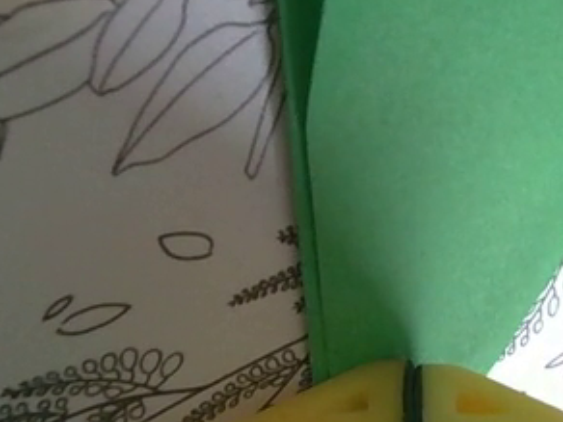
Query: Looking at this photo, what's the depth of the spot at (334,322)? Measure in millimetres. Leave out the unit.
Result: 85
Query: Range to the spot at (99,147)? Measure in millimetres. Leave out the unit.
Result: 66
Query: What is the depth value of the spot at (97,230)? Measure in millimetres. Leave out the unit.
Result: 69
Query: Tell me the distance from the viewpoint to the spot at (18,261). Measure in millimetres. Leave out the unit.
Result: 67
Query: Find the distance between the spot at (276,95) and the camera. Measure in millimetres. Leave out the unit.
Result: 71
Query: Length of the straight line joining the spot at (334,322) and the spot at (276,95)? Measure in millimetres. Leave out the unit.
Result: 28
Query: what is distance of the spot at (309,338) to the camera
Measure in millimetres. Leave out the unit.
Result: 86
